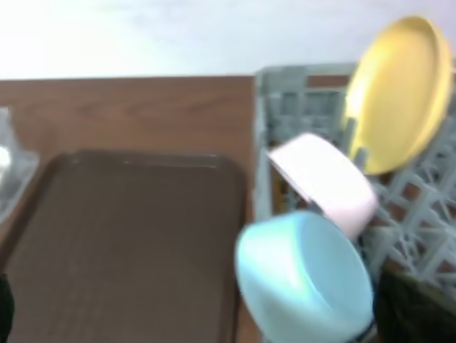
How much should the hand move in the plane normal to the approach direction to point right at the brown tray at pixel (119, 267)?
8.1cm to the left / 21.8cm down.
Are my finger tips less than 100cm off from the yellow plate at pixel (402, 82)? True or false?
True.
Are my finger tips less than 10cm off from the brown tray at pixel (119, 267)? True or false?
False.
